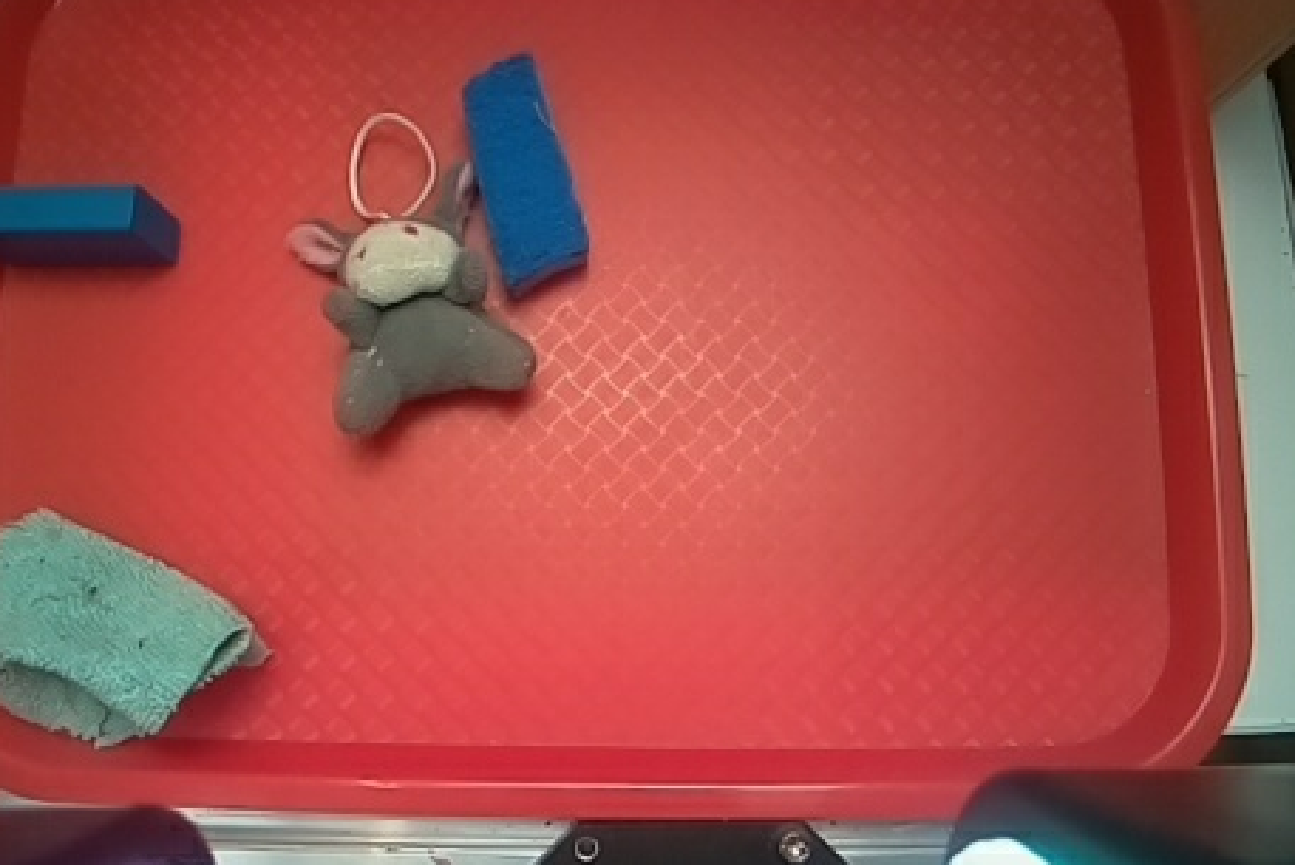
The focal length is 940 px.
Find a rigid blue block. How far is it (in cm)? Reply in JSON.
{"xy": [522, 174], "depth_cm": 30.1}
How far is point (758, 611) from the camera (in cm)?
29.5
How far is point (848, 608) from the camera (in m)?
0.294
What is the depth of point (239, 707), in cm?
29.7
